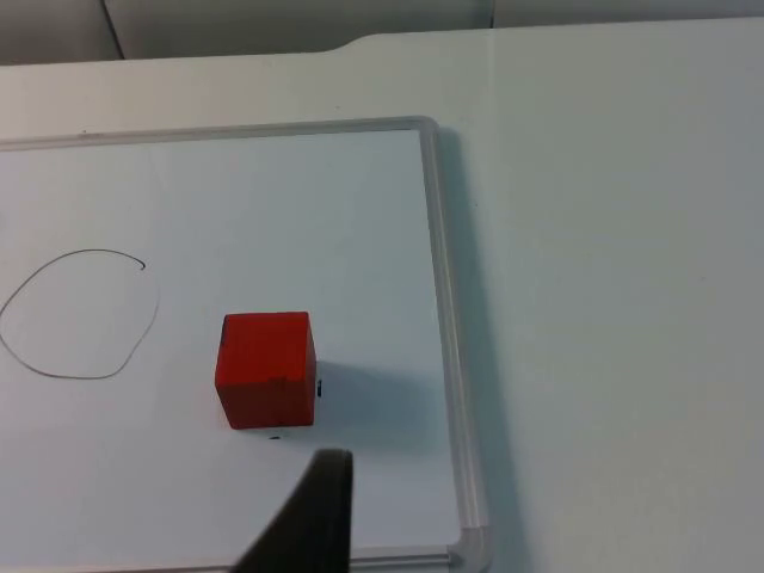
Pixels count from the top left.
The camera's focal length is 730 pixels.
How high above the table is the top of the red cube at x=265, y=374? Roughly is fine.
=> about 58mm
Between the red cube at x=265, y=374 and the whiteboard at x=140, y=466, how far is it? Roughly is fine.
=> about 98mm
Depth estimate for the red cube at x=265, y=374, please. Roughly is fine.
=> about 397mm
